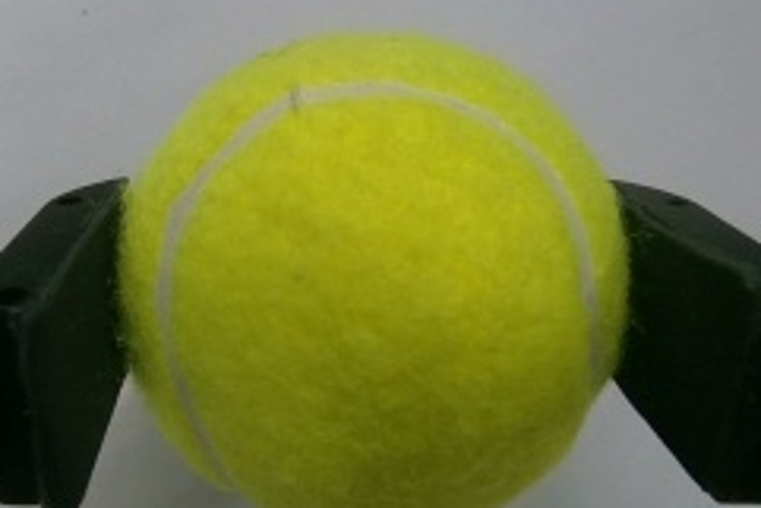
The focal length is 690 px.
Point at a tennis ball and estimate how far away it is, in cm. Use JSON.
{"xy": [371, 247], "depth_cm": 7.8}
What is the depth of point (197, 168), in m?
0.084
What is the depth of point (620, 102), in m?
0.179
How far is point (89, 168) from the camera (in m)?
0.156
